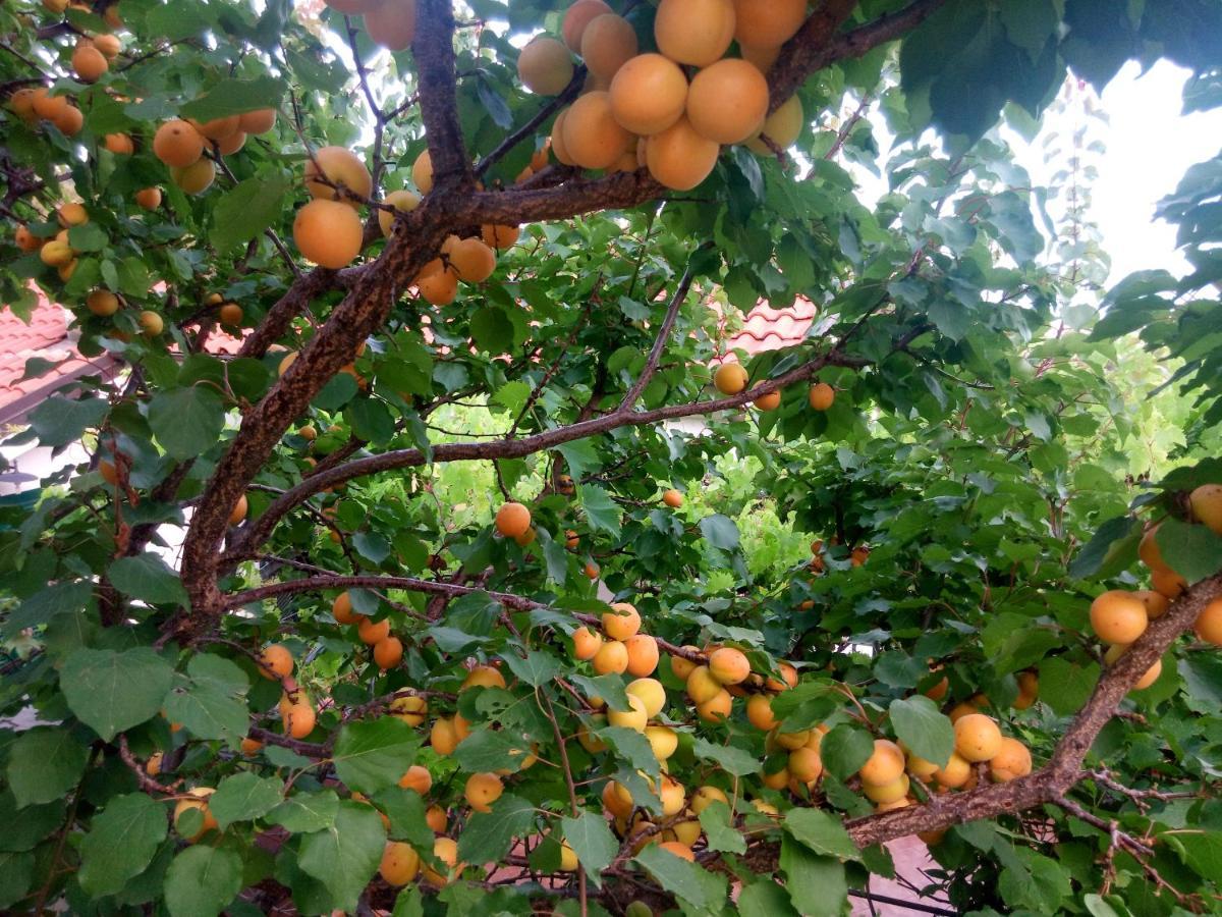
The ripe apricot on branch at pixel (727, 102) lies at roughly 0.506 m from the camera.
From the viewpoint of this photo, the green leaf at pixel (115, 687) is 0.614 m away.
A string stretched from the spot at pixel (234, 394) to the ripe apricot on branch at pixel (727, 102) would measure 0.485 m.
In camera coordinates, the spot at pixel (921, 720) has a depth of 0.662 m.
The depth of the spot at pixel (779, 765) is 0.797 m.
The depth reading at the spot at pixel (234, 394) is 0.744 m.
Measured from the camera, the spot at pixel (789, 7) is 0.497 m away.
